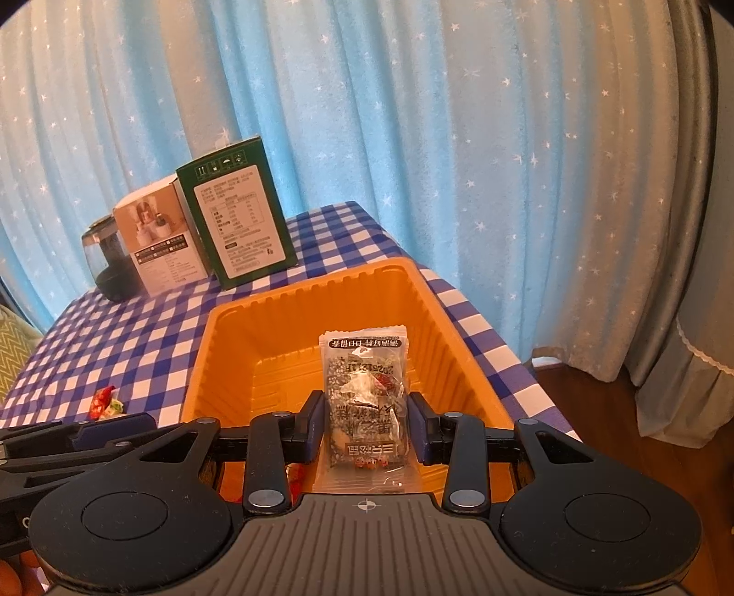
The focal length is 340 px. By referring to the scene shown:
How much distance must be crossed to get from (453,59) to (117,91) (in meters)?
0.791

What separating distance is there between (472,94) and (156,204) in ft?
2.154

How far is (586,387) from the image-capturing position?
1074 millimetres

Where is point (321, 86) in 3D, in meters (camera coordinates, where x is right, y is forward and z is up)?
(-0.085, 0.587, 0.471)

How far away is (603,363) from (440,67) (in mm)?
1091

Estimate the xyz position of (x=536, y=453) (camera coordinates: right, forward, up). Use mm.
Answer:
(41, 70, -32)

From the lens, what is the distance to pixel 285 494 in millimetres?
59

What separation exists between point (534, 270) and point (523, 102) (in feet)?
1.542

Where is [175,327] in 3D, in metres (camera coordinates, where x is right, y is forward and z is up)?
(-0.271, 0.449, -0.014)

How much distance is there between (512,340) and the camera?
101.0 centimetres

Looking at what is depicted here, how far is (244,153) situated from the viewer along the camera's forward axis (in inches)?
16.09

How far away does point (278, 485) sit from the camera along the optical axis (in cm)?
6.1

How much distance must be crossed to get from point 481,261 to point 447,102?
0.412m

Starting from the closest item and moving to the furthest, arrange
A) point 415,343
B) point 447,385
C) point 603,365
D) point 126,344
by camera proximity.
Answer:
point 447,385 < point 415,343 < point 126,344 < point 603,365

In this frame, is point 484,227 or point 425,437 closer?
point 425,437

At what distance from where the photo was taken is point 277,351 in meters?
0.360

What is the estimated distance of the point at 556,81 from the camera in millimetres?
567

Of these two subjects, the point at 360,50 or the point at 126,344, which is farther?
the point at 360,50

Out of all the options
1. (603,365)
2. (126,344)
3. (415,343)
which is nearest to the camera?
(415,343)

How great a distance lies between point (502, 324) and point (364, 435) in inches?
36.79

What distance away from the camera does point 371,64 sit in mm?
613

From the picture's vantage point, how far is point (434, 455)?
0.091 meters

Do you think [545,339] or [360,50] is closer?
[360,50]
